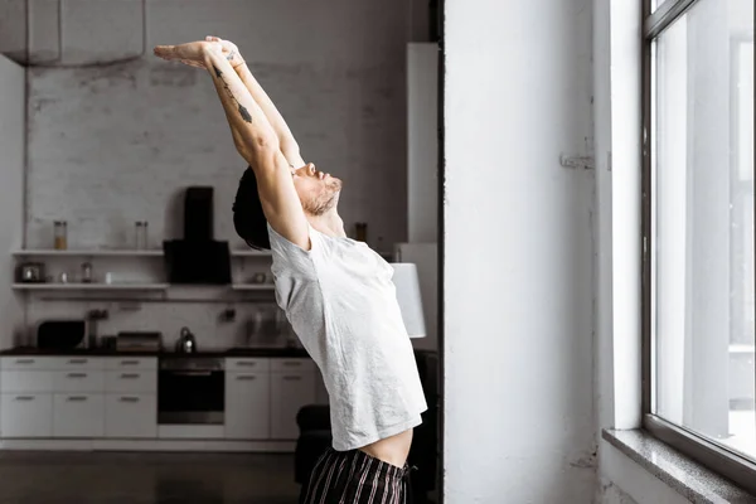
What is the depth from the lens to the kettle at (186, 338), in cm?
790.2
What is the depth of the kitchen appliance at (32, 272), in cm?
809.4
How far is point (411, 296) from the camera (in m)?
3.62
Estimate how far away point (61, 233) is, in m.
8.13
